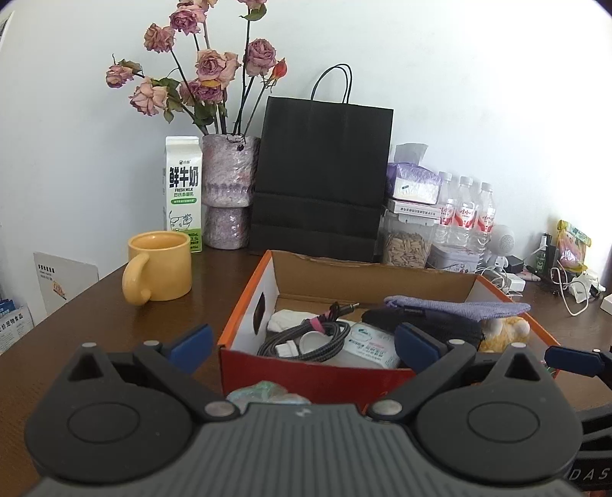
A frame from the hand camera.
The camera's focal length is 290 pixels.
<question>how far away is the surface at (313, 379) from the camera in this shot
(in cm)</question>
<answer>18.1 cm</answer>
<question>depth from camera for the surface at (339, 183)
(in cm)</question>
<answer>53.8 cm</answer>
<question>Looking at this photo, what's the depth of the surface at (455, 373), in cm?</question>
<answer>7.1 cm</answer>
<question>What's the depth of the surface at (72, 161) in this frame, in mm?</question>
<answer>656 mm</answer>
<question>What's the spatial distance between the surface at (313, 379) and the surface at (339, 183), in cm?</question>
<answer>42.6 cm</answer>
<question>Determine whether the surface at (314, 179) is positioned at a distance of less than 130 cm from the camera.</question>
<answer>yes</answer>
